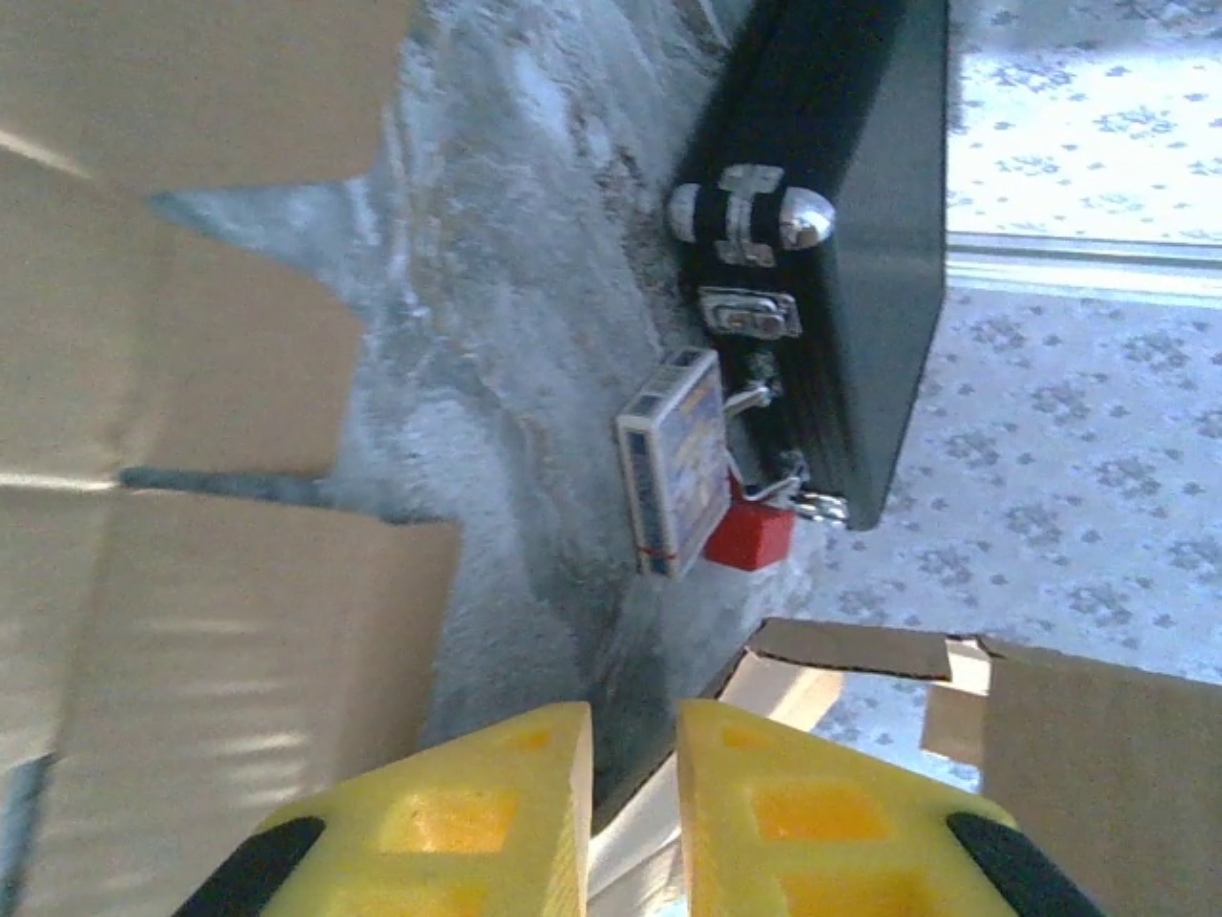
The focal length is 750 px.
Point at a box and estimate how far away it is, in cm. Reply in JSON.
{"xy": [673, 428], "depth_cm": 30.1}
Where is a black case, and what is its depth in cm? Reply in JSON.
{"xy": [829, 96], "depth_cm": 27.8}
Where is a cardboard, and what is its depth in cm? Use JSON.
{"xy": [146, 96], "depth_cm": 12.9}
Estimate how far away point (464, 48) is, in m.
0.190
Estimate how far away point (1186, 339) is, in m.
0.659
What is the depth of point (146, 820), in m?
0.154
